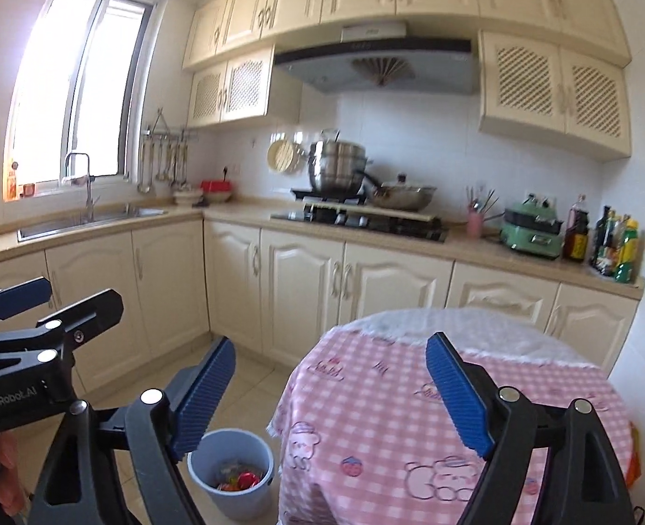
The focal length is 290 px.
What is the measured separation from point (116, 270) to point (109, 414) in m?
1.249

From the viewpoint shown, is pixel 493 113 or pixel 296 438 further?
pixel 493 113

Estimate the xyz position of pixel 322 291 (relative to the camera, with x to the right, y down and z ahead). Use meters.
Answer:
(-0.002, 0.118, 1.169)

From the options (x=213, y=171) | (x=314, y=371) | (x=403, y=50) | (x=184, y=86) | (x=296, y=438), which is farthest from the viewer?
(x=213, y=171)

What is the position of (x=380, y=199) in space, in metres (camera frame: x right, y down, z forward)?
(0.234, -0.257, 1.138)

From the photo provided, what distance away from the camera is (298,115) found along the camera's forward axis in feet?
5.398

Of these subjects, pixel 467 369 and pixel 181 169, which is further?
pixel 181 169

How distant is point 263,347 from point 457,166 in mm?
1359

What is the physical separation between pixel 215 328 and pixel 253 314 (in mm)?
355

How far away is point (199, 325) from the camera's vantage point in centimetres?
151.4

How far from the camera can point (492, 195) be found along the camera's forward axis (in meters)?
1.216

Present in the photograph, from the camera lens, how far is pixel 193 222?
4.469 feet

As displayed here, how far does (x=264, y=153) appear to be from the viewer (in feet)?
6.015

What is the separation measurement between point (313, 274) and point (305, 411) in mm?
867

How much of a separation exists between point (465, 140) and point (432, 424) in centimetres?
139.3

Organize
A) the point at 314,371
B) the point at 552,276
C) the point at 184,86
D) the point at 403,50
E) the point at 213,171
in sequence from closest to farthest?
the point at 314,371
the point at 552,276
the point at 403,50
the point at 184,86
the point at 213,171

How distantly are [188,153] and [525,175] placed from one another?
6.955 ft

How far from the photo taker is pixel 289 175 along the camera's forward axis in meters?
1.778

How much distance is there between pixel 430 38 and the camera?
79.3 centimetres

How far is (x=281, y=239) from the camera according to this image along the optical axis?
47.53 inches

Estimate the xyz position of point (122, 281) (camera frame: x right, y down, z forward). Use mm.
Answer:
(-882, 86, 1040)

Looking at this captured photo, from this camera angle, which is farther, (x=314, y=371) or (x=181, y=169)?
(x=181, y=169)

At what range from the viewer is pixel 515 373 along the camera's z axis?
375mm
